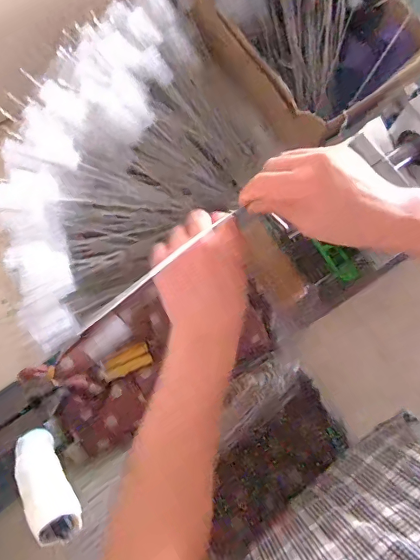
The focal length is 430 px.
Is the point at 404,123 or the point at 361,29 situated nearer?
the point at 404,123

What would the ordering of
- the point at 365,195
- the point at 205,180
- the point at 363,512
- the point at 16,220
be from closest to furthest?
1. the point at 363,512
2. the point at 365,195
3. the point at 16,220
4. the point at 205,180

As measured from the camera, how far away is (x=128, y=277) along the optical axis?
471 mm

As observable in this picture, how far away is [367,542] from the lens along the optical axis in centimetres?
25.3

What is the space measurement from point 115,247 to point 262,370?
0.207m

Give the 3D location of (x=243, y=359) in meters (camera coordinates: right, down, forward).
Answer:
(0.035, 0.084, 0.452)

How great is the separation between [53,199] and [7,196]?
0.136 feet

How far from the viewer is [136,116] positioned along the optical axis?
439 millimetres

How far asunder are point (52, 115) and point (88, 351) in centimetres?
22.8

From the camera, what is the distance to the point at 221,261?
0.338 m

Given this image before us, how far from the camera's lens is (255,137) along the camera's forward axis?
55.8 centimetres

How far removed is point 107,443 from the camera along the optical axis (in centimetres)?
43.3

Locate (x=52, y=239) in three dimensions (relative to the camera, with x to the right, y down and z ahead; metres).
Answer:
(-0.151, -0.039, 0.410)

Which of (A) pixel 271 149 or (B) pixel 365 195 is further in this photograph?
(A) pixel 271 149

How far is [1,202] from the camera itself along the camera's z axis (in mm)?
373

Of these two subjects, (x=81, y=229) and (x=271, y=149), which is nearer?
(x=81, y=229)

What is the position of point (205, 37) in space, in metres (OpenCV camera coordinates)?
(-0.005, -0.314, 0.551)

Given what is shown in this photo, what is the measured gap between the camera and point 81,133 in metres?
0.415

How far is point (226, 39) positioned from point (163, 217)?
0.764 feet

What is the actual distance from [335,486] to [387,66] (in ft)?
1.565

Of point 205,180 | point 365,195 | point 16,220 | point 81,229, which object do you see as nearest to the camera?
point 365,195

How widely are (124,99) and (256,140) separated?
19.6cm

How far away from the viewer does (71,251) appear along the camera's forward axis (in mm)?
426
